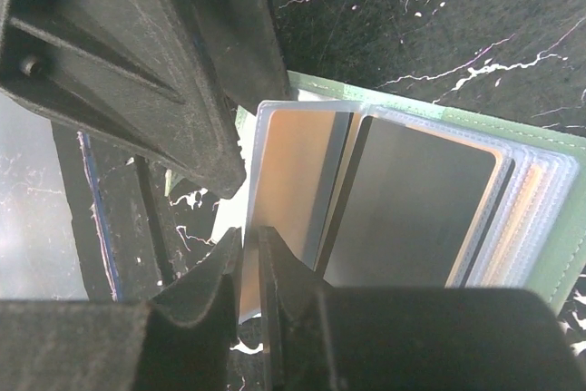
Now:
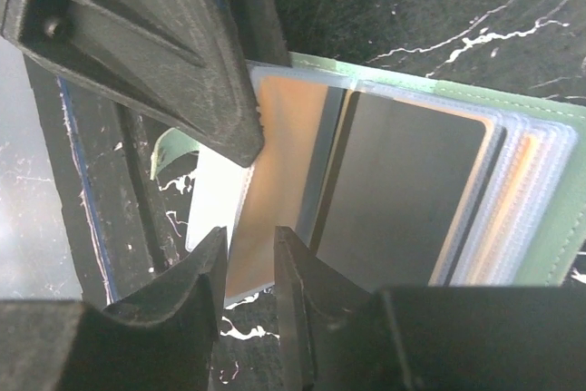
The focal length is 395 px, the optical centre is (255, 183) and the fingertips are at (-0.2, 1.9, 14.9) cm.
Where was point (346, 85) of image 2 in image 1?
[355, 109]
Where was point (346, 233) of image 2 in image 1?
[357, 251]
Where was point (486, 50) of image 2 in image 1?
[490, 79]
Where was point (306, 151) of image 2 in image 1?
[314, 171]
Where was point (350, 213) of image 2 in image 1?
[361, 232]
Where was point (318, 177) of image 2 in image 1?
[325, 198]
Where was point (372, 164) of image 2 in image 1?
[383, 186]
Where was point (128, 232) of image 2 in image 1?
[137, 245]
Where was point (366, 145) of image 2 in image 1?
[377, 167]
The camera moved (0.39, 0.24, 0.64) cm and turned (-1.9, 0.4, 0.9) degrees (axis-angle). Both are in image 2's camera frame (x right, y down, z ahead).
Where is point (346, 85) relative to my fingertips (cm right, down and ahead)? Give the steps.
Match in image 1: (355, 109)
Lens distortion: small
Corrected for the turn = (355, 109) rotated by (1.9, -0.4, -0.9) degrees = (351, 94)
Disparity in y = 94 - 85 = 9 px, too small to triangulate
Depth by eye: about 15.2 cm
Right of the camera = (x - centre x) * depth / focal length = (346 - 255) * 15.2 / 395 = 3.5 cm
Down from the camera = (y - centre y) * depth / focal length = (85 - 183) * 15.2 / 395 = -3.8 cm
From the fingertips = (right, down, depth) - fingertips = (3.5, -3.8, 15.2) - (-0.2, 1.9, 14.9) = (3.7, -5.7, 0.3) cm
Would the fingertips close on that exact spot? no
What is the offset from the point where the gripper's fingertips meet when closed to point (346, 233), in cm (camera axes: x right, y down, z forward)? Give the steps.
Match in image 1: (357, 251)
Lens distortion: small
Corrected for the turn = (357, 251) rotated by (1.9, -0.4, -0.9) degrees = (355, 236)
Disparity in x = 355 - 346 = 9 px, too small to triangulate
Depth by eye: about 15.6 cm
Right of the camera = (x - centre x) * depth / focal length = (346 - 255) * 15.6 / 395 = 3.6 cm
Down from the camera = (y - centre y) * depth / focal length = (233 - 183) * 15.6 / 395 = 2.0 cm
From the fingertips = (right, down, depth) - fingertips = (3.6, 2.0, 15.6) - (-0.2, 1.9, 14.9) = (3.8, 0.1, 0.7) cm
Would the fingertips close on that exact spot? maybe
